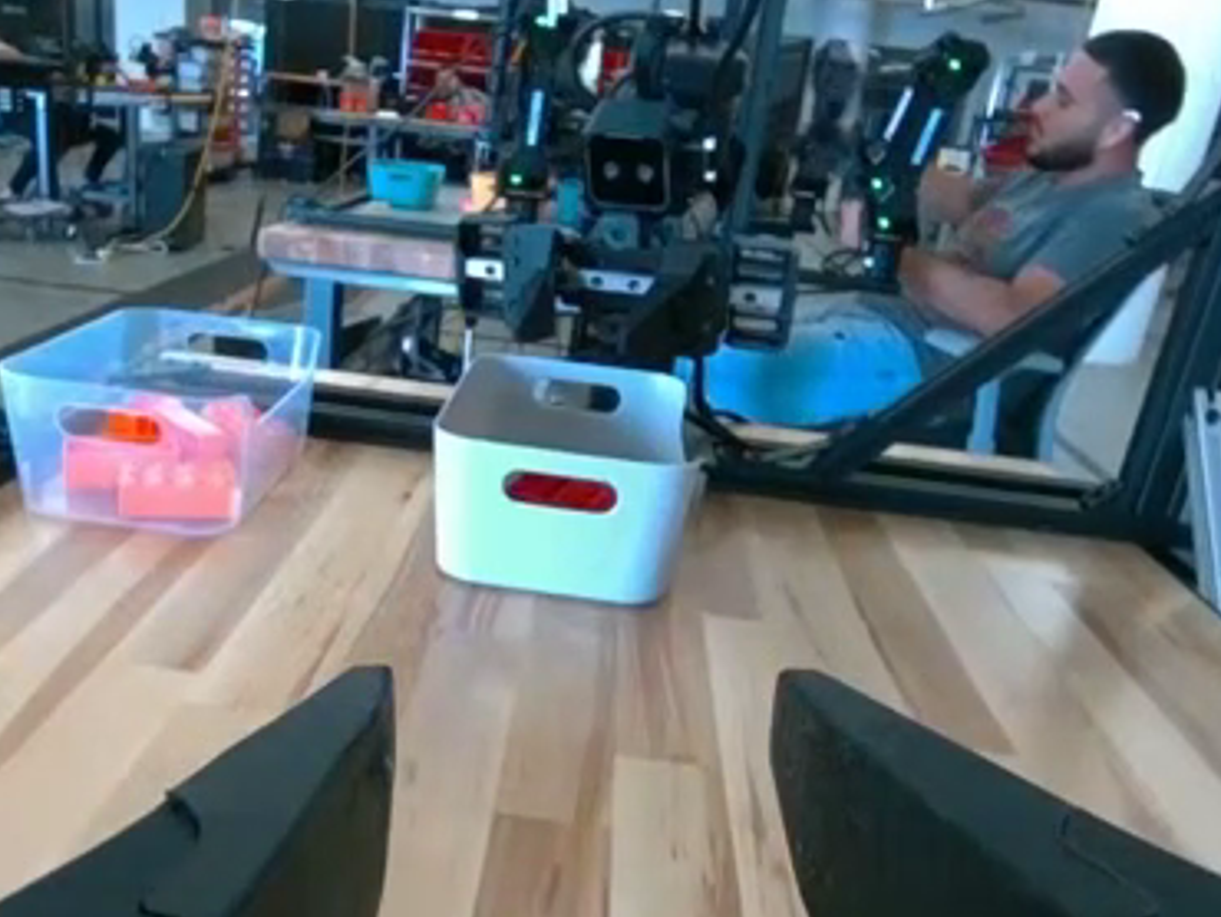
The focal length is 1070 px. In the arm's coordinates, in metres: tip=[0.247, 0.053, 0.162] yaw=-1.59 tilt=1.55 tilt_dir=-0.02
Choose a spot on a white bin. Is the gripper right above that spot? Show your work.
White bin: at (569, 479)
Going straight down, the gripper lands: below the picture
Error right in the picture ≈ 0.030 m
Error up in the picture ≈ 0.416 m
Picture right, in the arm's axes = (cos(yaw), sin(yaw)) = (cos(-1.59), sin(-1.59)) = (-0.019, -1.000)
Picture up, in the arm's axes = (-sin(yaw), cos(yaw)) = (1.000, -0.019)
Move = error right × picture right + error up × picture up = 0.030 × (-0.019, -1.000) + 0.416 × (1.000, -0.019) = (0.415, -0.038) m
Target = tip + move = (0.247, 0.053) + (0.415, -0.038) = (0.662, 0.015) m
Length of the move = √(0.415² + (-0.038)²) = 0.417 m
Lined up (within 0.02 m)? 0.417 ≥ 0.02, so no
